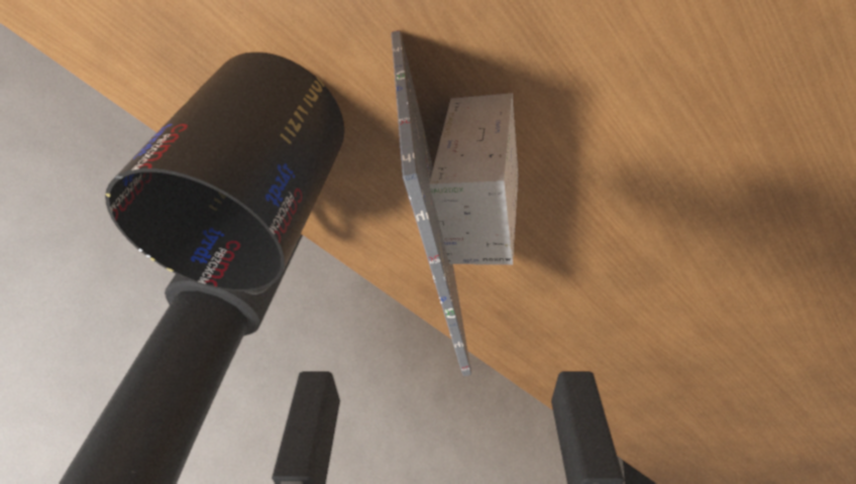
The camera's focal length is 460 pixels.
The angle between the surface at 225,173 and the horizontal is 90°.
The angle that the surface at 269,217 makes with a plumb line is 1°.
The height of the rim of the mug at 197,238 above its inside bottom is 3.7 in.
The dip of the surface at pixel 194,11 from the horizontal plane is 0°.
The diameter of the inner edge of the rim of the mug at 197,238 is 3.1 in.
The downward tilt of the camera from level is 41°.
